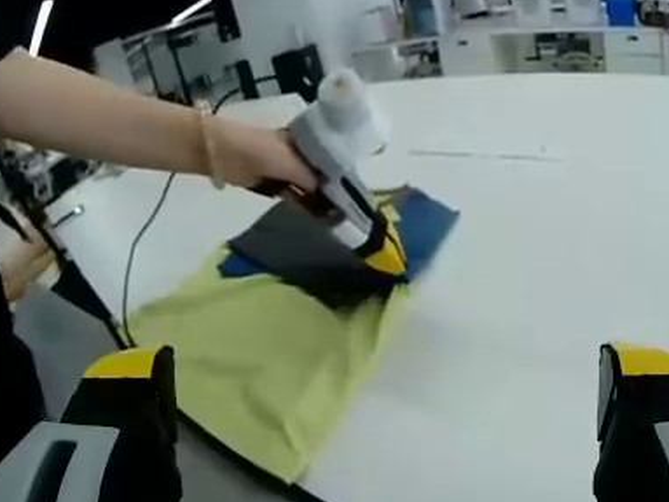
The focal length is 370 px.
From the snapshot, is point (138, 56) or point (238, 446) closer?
point (238, 446)

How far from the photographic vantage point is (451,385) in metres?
0.289

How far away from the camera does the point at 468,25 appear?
226.6 cm

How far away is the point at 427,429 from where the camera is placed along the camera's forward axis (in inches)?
10.38

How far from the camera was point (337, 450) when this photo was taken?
27.3 cm

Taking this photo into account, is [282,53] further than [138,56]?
No

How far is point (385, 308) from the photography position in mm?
374

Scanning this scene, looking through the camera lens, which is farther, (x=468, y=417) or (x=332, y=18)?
(x=332, y=18)

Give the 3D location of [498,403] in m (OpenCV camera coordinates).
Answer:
(0.124, 0.127, 0.258)

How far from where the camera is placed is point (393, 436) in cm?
26.9

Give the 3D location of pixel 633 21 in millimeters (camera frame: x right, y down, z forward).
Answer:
(1824, -1349, 1383)

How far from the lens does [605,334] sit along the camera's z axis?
0.846 feet

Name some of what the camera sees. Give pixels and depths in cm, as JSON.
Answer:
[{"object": "garment", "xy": [271, 354], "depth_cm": 37.4}]

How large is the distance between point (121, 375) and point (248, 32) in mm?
3796

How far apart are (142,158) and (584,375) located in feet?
1.324

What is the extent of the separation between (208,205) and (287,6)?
2.776 metres

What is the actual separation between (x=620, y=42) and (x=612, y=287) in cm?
221.3

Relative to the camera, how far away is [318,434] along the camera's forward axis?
28.4 cm
